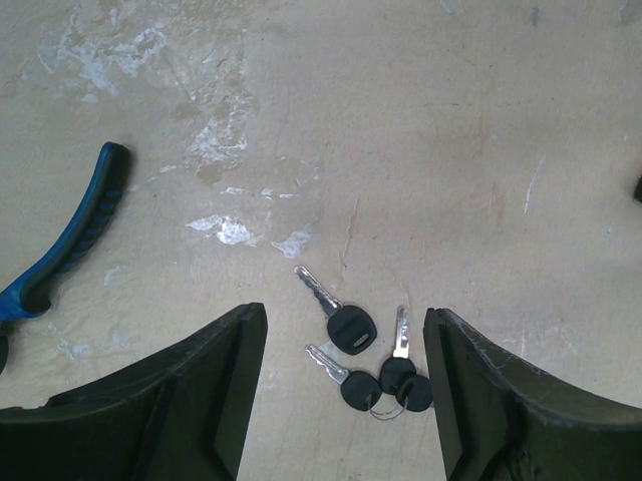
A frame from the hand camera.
The z-distance from the camera to the single key at (349, 329) is 257 millimetres.
In this image, the depth of the spot at pixel (132, 109) is roughly 253 millimetres.
The 3D distance between the spot at pixel (577, 29) and the single key at (349, 329) comes to 224 millimetres.
The camera is separated from the spot at pixel (506, 209) by 252 millimetres.
